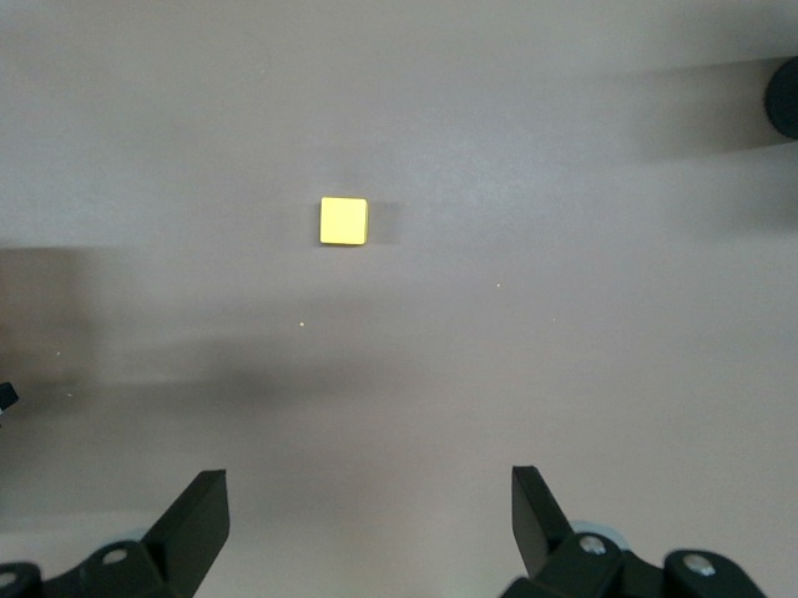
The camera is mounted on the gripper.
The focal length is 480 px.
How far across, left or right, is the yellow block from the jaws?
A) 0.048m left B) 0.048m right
A)

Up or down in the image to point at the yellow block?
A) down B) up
B)

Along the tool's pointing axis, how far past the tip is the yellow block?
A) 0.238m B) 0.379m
B)

